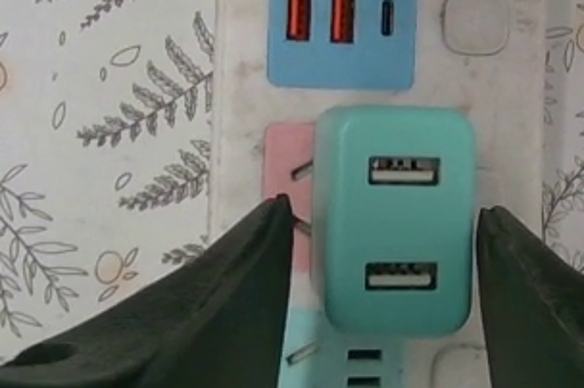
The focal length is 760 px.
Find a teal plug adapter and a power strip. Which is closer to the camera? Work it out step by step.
Teal plug adapter: at (394, 173), depth ≈ 13.0 cm
Power strip: at (479, 54), depth ≈ 17.8 cm
Compare the depths: 13.0 < 17.8
Closer: teal plug adapter
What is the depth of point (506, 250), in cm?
11.7
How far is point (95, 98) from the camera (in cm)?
19.3
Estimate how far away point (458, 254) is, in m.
0.130
